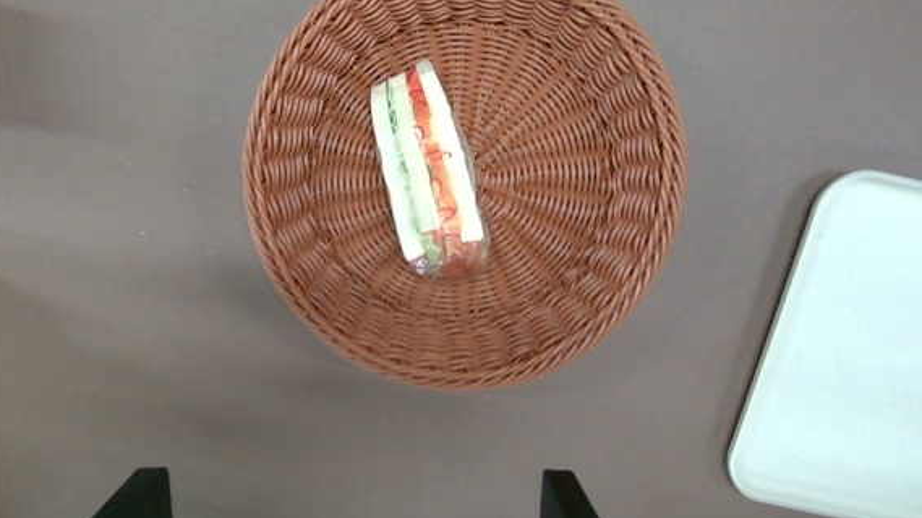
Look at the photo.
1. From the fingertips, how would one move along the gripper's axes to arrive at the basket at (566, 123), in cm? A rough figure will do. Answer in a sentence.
Expressed in the hand's own frame, the displacement to the basket at (566, 123) is 13 cm to the right, 11 cm up and 30 cm forward.
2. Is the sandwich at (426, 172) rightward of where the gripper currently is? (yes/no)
yes
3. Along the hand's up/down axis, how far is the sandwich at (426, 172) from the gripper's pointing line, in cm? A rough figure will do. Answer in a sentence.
In the tool frame, the up-or-down offset from the tool line to the sandwich at (426, 172) is 8 cm up.
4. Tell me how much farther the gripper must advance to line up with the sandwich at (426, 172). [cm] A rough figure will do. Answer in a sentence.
In the gripper's forward direction, the gap from the tips to the sandwich at (426, 172) measures 22 cm.
